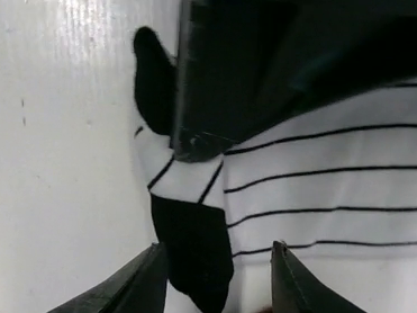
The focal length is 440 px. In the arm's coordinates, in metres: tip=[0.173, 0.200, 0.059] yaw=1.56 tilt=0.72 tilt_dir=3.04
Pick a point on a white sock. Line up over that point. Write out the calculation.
White sock: pixel (347, 175)
Going straight down, the gripper lands at: (215, 241)
Gap right in the image ≈ 0.062 m
Gap up in the image ≈ 0.022 m
Image right, in the arm's axes = (cos(yaw), sin(yaw)) = (cos(1.56), sin(1.56)) = (0.011, 1.000)
Image up, in the arm's axes = (-sin(yaw), cos(yaw)) = (-1.000, 0.011)
Move = gap right × image right + gap up × image up = 0.062 × (0.011, 1.000) + 0.022 × (-1.000, 0.011) = (-0.021, 0.062) m
Target = tip + move = (0.173, 0.200) + (-0.021, 0.062) = (0.152, 0.262) m
Length of the move = √((-0.021)² + 0.062²) = 0.065 m
Lined up already (within 0.02 m)? 0.065 ≥ 0.02, so no
